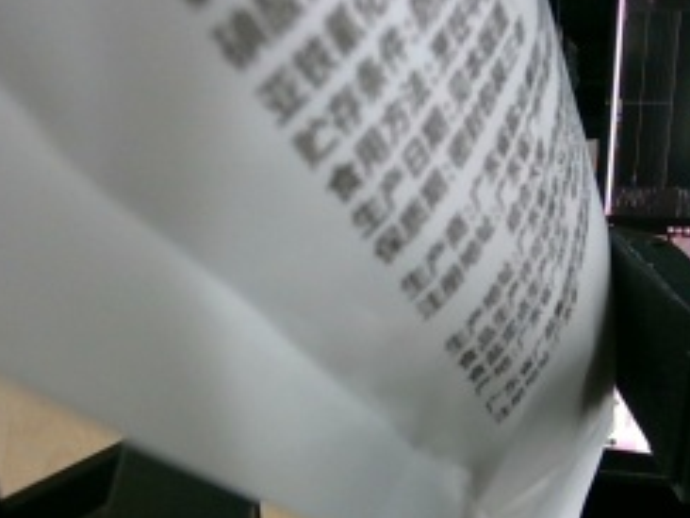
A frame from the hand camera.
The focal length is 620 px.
distance camera the point at (55,496)
=> 0.07 metres
I want to know how far the point at (648,117) is from the camera.
=> 1.73 metres
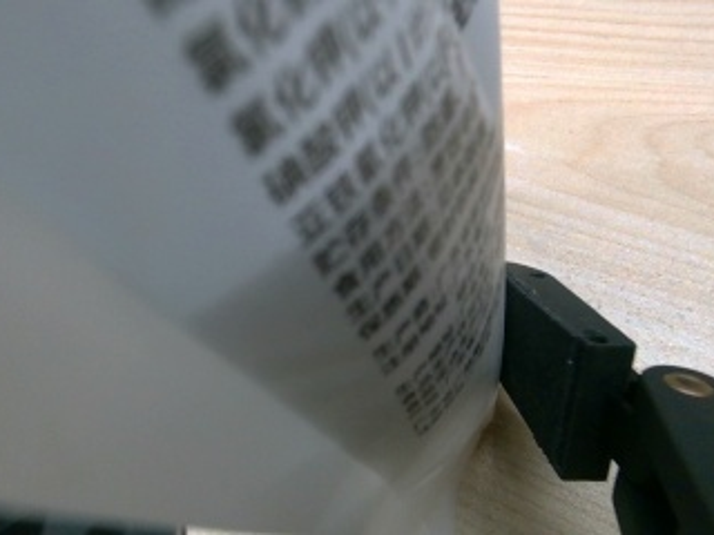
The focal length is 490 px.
distance camera the point at (706,297)
=> 0.11 metres
I want to know how far the point at (670,179) is from the camera.
=> 0.13 metres
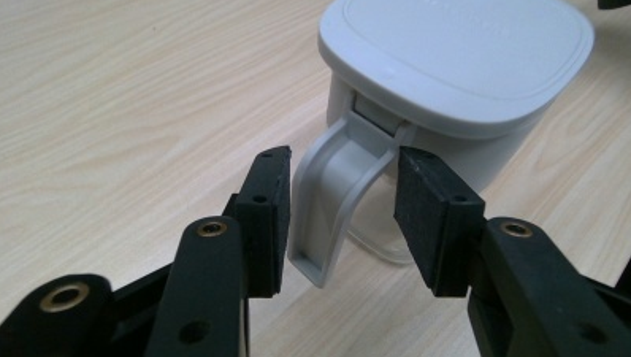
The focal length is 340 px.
distance camera the point at (311,311)
=> 0.16 metres
I want to know how far the point at (130,176) is from the camera.
=> 0.20 metres
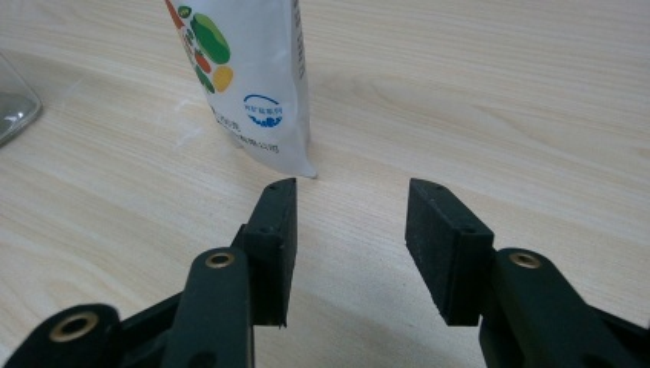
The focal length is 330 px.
distance camera the point at (221,155)
=> 0.19 metres
I want to know how far the point at (453,108) is from the camera.
=> 0.21 metres
